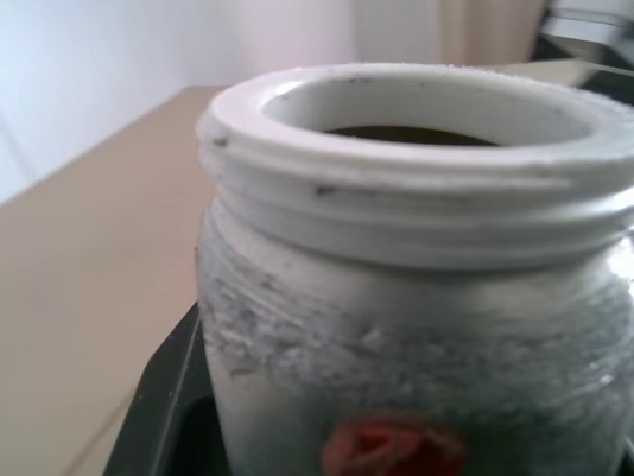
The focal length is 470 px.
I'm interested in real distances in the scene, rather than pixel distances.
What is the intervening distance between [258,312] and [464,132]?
0.039 m

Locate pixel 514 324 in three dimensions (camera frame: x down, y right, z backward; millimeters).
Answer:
(10, 23, -55)

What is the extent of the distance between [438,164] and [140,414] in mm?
48

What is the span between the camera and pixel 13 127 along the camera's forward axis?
0.591 metres

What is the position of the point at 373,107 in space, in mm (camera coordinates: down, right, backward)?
(-18, 8, -66)

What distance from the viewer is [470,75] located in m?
0.063

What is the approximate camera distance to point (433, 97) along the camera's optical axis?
0.065m

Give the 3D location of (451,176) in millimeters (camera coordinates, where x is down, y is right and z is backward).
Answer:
(-7, 14, -49)

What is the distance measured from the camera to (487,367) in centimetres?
5.5

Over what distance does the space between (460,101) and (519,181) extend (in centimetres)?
2.0

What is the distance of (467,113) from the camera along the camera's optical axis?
6.5 centimetres

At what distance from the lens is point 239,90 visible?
61mm

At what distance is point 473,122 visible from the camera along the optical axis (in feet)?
0.215

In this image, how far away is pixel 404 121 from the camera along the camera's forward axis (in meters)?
0.068

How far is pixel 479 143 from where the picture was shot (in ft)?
0.220
